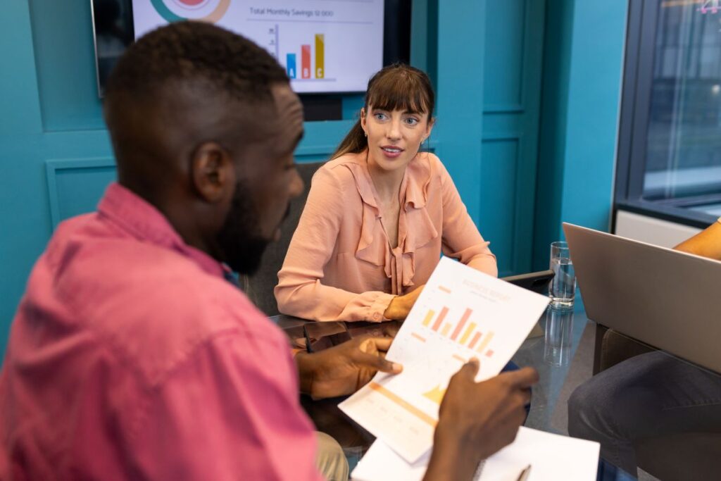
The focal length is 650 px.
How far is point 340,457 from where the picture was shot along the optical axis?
1057mm

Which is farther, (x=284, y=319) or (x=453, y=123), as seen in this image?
(x=453, y=123)

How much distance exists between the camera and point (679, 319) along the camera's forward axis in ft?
3.88

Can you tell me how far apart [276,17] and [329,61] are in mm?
310

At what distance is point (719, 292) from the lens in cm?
110

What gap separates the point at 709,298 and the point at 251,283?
1.16 metres

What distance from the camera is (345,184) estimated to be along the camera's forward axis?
1.69 meters

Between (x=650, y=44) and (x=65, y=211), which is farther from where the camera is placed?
(x=650, y=44)

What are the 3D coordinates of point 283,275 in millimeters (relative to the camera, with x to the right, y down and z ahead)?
(-191, 87, 1599)

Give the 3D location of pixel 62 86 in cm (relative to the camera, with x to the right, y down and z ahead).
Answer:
(-121, -63, 263)

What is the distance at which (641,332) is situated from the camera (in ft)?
4.18

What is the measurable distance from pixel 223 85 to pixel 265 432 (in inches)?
13.5

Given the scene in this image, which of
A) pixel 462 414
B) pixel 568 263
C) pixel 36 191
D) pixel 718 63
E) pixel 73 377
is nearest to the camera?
pixel 73 377

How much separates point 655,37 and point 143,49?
3.32 metres

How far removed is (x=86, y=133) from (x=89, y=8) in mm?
497

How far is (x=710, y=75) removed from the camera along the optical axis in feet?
10.4

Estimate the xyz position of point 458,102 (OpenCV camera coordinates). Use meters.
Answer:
(0.48, -0.67, 3.16)

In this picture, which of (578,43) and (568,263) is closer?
(568,263)

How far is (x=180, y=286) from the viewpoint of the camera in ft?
1.82

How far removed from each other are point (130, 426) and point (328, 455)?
602 millimetres

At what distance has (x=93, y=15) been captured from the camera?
2521mm

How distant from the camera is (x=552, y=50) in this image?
336cm

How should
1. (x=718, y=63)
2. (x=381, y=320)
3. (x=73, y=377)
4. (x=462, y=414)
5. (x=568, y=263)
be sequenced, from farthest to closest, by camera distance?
(x=718, y=63) → (x=568, y=263) → (x=381, y=320) → (x=462, y=414) → (x=73, y=377)
